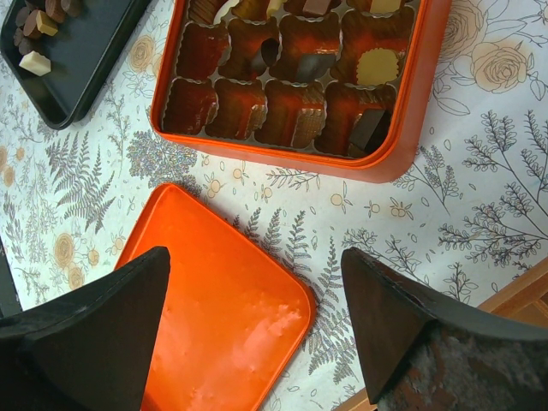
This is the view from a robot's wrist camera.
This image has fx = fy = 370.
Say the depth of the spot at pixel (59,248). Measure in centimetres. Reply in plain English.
From the viewpoint of this photo, the spot at pixel (59,248) is 42.1 cm away.
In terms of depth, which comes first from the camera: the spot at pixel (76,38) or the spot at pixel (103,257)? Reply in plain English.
Looking at the spot at pixel (76,38) and the spot at pixel (103,257), what sits nearer the lens is the spot at pixel (103,257).
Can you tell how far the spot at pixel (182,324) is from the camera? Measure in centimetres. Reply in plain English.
Along the camera's viewing axis, the spot at pixel (182,324) is 31.4 cm out.
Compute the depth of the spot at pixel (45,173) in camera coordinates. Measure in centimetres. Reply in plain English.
The image puts the spot at pixel (45,173) at a depth of 44.9 cm.
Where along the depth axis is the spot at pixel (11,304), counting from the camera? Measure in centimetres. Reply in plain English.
Judging by eye, the spot at pixel (11,304) is 46.1 cm from the camera.
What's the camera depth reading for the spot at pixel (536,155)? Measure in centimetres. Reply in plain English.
The distance between the camera and the spot at pixel (536,155) comes out to 20.9 cm.
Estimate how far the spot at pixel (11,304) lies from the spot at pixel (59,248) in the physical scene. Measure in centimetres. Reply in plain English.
Measured in 3D, the distance from the spot at pixel (59,248) to the spot at pixel (11,304) is 12.6 cm.
